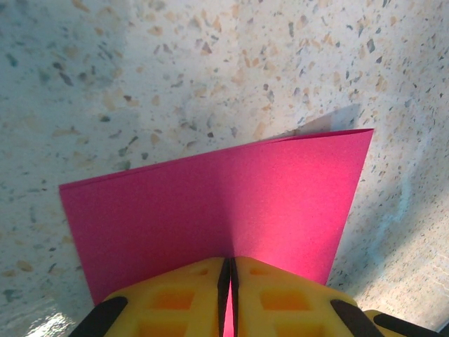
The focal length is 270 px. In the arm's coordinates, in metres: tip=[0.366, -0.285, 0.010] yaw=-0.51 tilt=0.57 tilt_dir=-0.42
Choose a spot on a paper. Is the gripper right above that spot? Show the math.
Paper: pixel (270, 201)
Going straight down, the gripper lands at: (227, 267)
Error right in the image ≈ 0.015 m
Error up in the image ≈ 0.023 m
Image right, in the arm's axes = (cos(yaw), sin(yaw)) = (cos(-0.51), sin(-0.51)) = (0.873, -0.488)
Image up, in the arm's axes = (-sin(yaw), cos(yaw)) = (0.488, 0.873)
Move = error right × image right + error up × image up = 0.015 × (0.873, -0.488) + 0.023 × (0.488, 0.873) = (0.024, 0.013) m
New position = tip + move = (0.366, -0.285) + (0.024, 0.013) = (0.390, -0.272) m
Distance to move = √(0.024² + 0.013²) = 0.027 m
Lined up (within 0.02 m)? 0.027 ≥ 0.02, so no
